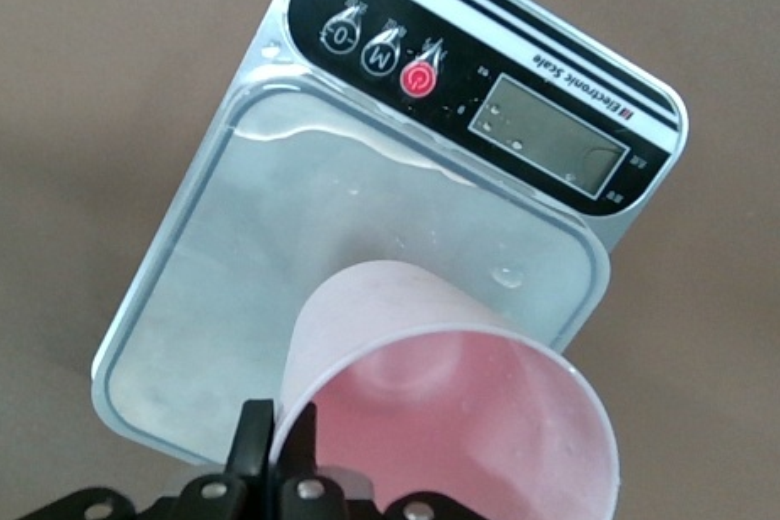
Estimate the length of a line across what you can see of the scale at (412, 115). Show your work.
Real span ≈ 14.5 cm
Opposite edges: (201, 145), (566, 342)
Span in pixels = √((566 - 201)² + (342 - 145)²) = 415 px
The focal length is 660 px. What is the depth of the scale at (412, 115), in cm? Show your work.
Depth = focal length × real span / span in pixels = 660 × 14.5 / 415 = 23.1 cm
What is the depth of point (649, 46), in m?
0.233
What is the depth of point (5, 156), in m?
0.239
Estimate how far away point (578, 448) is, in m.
0.155
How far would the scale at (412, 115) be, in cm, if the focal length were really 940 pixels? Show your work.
Depth = focal length × real span / span in pixels = 940 × 14.5 / 415 = 32.8 cm
